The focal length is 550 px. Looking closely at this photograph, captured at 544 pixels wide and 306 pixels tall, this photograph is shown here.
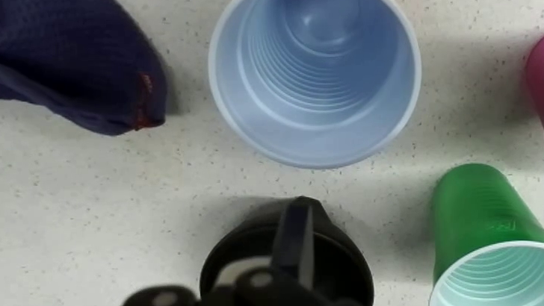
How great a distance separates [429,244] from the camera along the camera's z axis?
1.400 ft

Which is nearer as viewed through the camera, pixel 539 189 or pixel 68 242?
pixel 539 189

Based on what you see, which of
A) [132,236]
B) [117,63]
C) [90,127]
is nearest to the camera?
[90,127]

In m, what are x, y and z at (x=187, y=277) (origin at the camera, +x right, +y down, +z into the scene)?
(-0.070, 0.106, 0.479)

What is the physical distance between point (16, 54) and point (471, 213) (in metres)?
0.286

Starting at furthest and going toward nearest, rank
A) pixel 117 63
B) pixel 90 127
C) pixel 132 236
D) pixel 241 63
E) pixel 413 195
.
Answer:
pixel 132 236, pixel 413 195, pixel 117 63, pixel 90 127, pixel 241 63

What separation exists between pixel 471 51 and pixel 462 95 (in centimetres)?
3.2

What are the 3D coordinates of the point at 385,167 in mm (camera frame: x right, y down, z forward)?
(85, 11, 401)

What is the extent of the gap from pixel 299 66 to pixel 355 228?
0.162m

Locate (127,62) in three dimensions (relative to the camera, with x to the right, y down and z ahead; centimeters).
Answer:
(-8.9, -5.7, 36.6)

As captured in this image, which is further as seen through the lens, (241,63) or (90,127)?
(90,127)

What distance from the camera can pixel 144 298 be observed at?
0.112 m

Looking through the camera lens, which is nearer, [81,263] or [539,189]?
[539,189]

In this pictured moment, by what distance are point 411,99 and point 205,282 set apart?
0.214 meters

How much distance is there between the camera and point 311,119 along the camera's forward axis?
28.4 cm

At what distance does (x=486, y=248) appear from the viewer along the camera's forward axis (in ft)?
0.924

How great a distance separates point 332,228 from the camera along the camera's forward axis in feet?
1.223

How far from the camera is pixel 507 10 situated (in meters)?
0.335

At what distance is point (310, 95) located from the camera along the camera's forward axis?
0.989 ft

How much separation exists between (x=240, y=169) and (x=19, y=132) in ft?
0.531

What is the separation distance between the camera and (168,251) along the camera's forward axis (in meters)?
0.469

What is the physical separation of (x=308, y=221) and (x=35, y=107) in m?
0.331

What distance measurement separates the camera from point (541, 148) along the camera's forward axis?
0.374 metres
